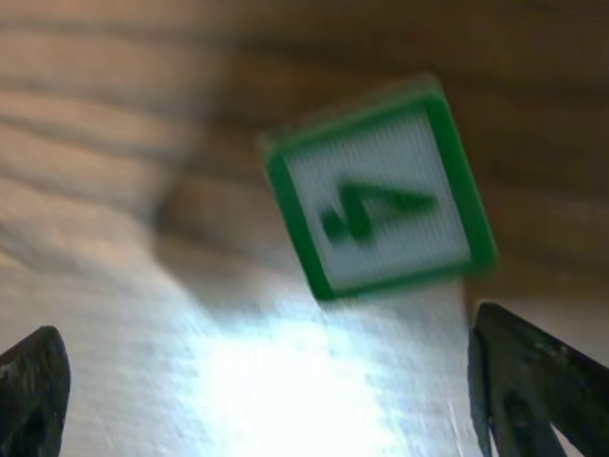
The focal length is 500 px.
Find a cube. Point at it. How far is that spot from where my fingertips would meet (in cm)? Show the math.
Where the fingertips would meet: at (254, 362), depth ≈ 9.5 cm
Cube: at (376, 195), depth ≈ 7.8 cm
Forward = object depth - fingertip depth = 7.8 - 9.5 = -1.7 cm
Right of the fingertips ≈ 1.9 cm
Down from the fingertips ≈ -3.2 cm
Total distance = √(forward² + right² + down²) = √((-1.7)² + 1.9² + (-3.2)²) = 4.1 cm
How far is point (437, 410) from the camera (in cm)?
11.2
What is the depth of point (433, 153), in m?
0.075
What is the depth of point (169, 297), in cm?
12.3
